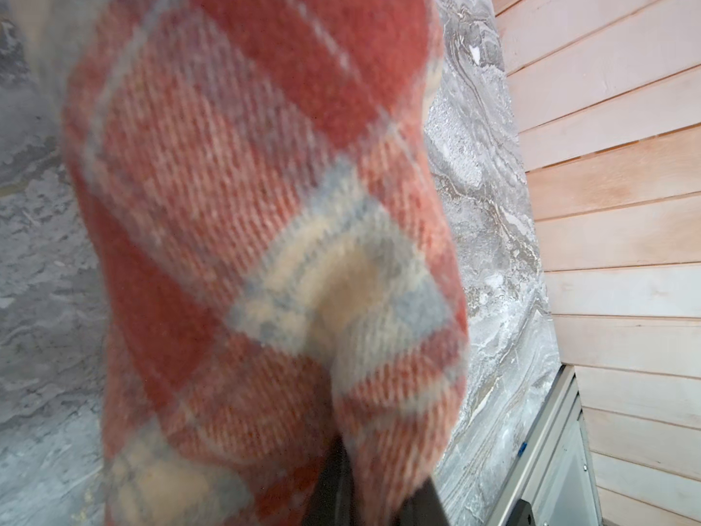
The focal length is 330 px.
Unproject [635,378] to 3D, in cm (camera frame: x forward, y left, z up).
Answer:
(41.9, -39.2, -14.8)

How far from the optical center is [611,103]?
0.34 meters

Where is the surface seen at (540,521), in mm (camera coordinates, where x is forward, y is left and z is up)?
(363, -221, -281)

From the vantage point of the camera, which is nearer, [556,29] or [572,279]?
[556,29]

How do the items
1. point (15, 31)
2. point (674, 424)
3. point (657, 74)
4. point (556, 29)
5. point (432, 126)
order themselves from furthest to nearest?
point (674, 424) → point (556, 29) → point (657, 74) → point (432, 126) → point (15, 31)

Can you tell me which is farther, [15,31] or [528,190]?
[528,190]

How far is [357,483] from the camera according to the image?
72mm

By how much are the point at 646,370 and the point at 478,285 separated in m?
0.31

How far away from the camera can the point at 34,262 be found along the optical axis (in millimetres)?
120

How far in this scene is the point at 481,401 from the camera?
300mm

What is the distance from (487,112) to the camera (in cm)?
33.4

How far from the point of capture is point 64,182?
0.12 metres

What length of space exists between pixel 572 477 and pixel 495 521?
23.2cm

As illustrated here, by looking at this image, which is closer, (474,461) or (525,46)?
(474,461)

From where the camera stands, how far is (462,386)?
7.5cm

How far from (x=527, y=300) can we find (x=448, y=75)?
251mm

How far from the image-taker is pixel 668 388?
1.295ft

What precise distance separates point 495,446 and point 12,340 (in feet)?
1.16

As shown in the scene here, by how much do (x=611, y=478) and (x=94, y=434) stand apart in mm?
677

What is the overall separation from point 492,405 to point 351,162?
32.3cm

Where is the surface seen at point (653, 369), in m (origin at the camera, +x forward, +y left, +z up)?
(0.401, -0.400, -0.131)

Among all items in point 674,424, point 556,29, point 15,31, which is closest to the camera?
point 15,31

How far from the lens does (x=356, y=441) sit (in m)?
0.07
